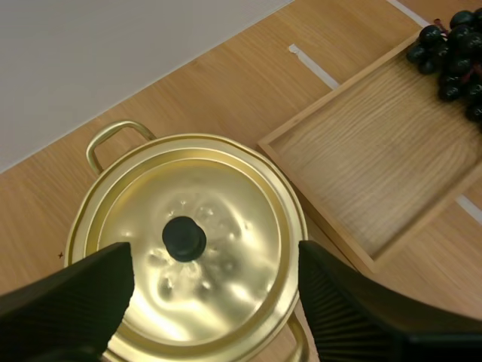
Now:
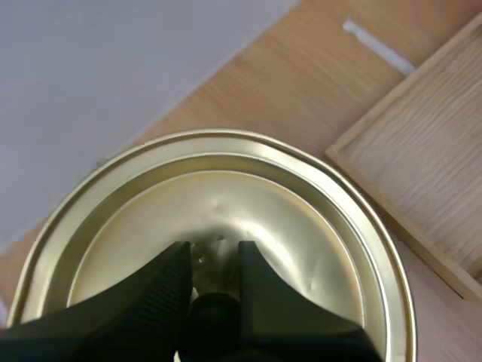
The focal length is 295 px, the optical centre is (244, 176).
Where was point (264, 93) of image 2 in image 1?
[214, 93]
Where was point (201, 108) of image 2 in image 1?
[156, 100]
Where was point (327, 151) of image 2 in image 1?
[259, 142]
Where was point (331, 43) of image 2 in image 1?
[276, 60]
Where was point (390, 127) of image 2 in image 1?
[316, 131]
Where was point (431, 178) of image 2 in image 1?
[345, 174]
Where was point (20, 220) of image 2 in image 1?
out of view
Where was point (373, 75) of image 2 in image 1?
[307, 89]
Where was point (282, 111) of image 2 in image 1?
[228, 109]
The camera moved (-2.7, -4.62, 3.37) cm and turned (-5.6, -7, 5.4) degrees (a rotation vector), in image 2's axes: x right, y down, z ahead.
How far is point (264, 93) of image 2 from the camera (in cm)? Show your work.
Match in image 1: (214, 93)
Lens distortion: small
With the camera's turn undone = (214, 93) rotated by (5.6, 7, -5.4) degrees = (240, 63)
Parallax in y = 63 − 93 = -30 px
Pixels from centre = 63 − 176 = -113 px
Depth = (focal length × move down − pixels from centre × move ahead) / parallax = (295 × (-4.62) − (-113) × 3.37) / (-30) = (-1362.9 − (-380.81)) / (-30) = -982.09 / (-30) = 32.7 cm
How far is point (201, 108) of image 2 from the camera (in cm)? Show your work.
Match in image 1: (156, 100)
Lens distortion: small
With the camera's turn undone = (156, 100) rotated by (5.6, 7, -5.4) degrees = (184, 78)
Parallax in y = 78 − 108 = -30 px
Pixels from centre = 78 − 176 = -98 px
Depth = (focal length × move down − pixels from centre × move ahead) / parallax = (295 × (-4.62) − (-98) × 3.37) / (-30) = (-1362.9 − (-330.26)) / (-30) = -1032.64 / (-30) = 34.4 cm
